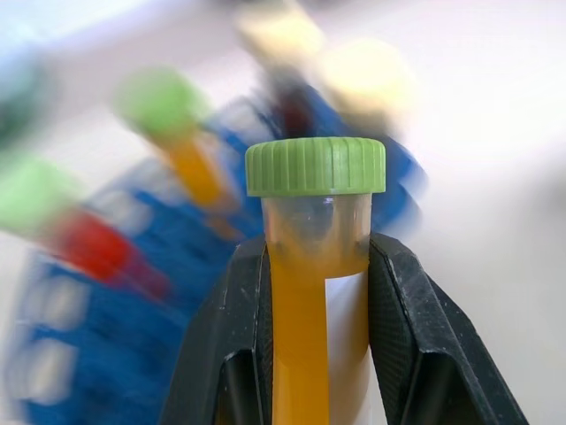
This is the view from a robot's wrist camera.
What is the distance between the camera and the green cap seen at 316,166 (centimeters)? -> approx. 7.3 centimeters
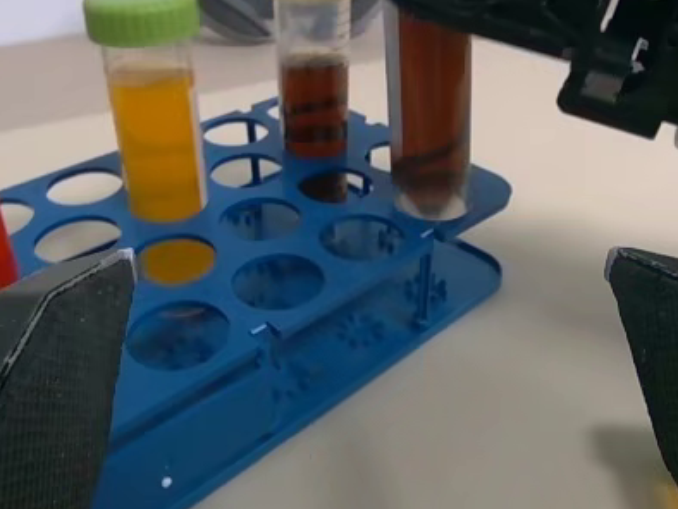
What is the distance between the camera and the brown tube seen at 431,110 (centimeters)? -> approx. 21.1 centimeters
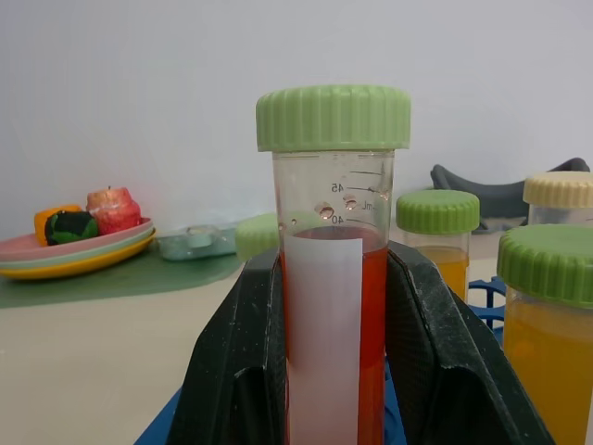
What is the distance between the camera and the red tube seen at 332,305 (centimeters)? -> approx. 7.9 centimeters
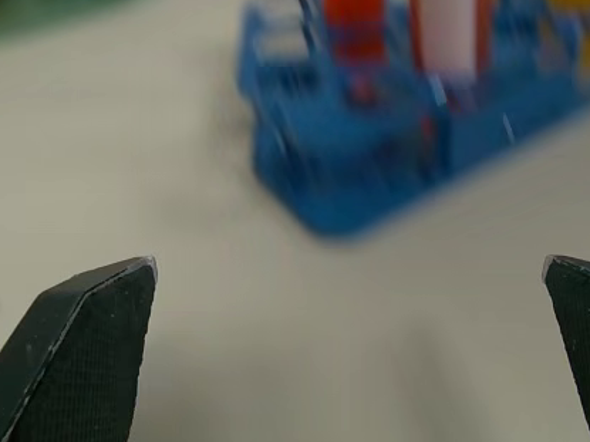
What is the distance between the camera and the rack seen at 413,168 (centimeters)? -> approx. 21.8 centimeters
